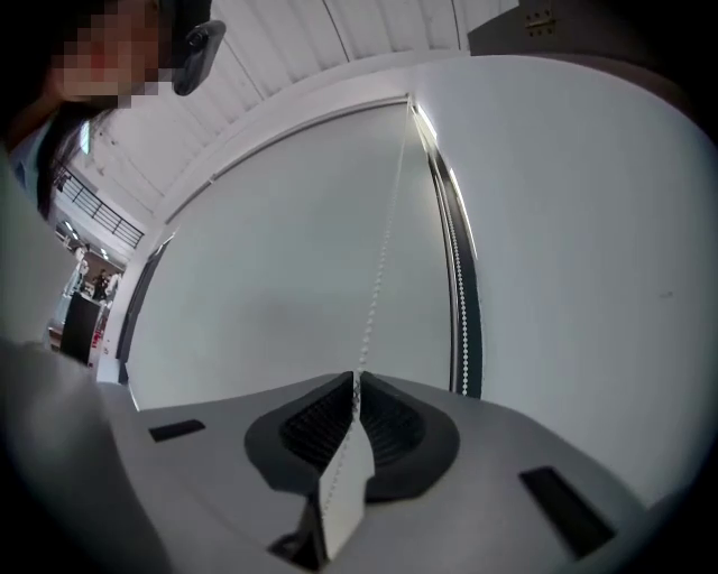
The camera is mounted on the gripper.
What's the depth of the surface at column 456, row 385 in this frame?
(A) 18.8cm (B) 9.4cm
(A) 18.8cm
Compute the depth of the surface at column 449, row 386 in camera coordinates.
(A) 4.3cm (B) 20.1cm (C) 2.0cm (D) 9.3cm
(B) 20.1cm
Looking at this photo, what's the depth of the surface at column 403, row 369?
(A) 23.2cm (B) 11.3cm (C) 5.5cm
(A) 23.2cm
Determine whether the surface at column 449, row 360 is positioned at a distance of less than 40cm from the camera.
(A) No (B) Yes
(B) Yes
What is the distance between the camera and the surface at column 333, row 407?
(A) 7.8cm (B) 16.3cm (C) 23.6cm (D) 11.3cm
(A) 7.8cm
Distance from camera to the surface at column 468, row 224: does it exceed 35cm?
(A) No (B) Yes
(A) No
